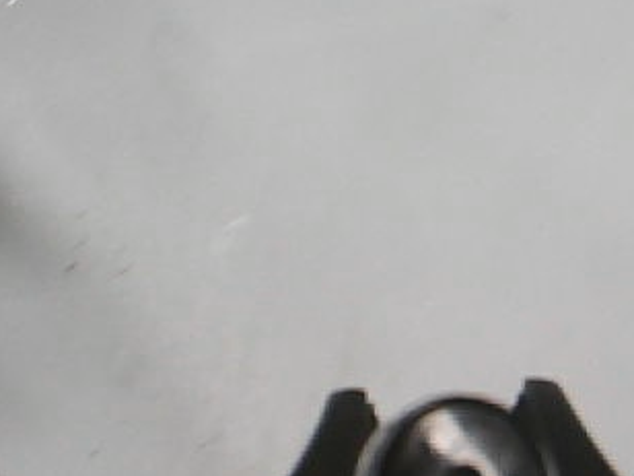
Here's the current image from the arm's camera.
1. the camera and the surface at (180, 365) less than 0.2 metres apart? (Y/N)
N
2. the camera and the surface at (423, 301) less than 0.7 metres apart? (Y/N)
Y
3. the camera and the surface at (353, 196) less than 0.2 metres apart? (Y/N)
N
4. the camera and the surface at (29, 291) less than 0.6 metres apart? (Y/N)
Y
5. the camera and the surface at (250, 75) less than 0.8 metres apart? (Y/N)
Y
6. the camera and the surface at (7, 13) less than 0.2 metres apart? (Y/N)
N
